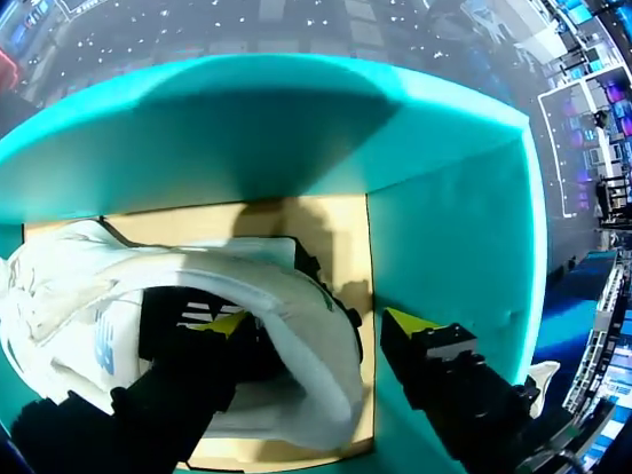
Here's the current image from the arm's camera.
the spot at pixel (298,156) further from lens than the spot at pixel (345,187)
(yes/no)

No.

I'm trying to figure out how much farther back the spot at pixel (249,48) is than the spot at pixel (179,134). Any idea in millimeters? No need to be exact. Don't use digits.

One hundred fourteen millimetres.

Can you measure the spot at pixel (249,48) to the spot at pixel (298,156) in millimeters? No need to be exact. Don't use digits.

One hundred seventy-three millimetres.

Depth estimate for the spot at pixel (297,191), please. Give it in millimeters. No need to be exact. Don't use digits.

One hundred forty-four millimetres.

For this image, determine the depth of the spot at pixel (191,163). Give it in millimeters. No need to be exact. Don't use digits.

Seventy-one millimetres.

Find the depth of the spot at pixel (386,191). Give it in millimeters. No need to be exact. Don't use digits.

One hundred forty-nine millimetres.

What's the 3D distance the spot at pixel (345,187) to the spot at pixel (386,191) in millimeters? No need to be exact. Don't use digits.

Twenty-eight millimetres.

